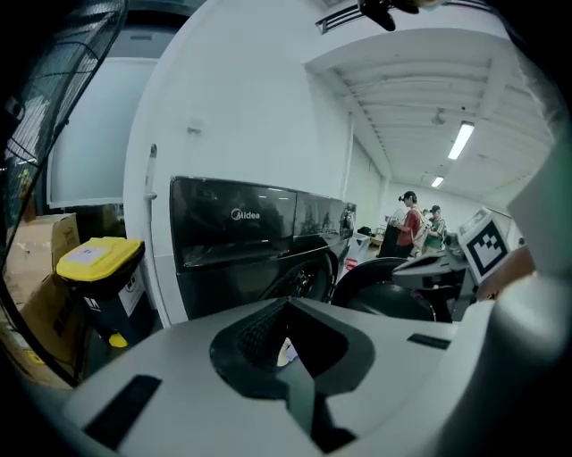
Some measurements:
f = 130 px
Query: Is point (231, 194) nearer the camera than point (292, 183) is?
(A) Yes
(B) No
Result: A
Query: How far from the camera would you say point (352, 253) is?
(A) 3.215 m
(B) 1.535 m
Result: B
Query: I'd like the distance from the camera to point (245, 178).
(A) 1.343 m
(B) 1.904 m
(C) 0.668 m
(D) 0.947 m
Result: D
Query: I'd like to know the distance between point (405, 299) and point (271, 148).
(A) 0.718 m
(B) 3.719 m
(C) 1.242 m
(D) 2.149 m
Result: C
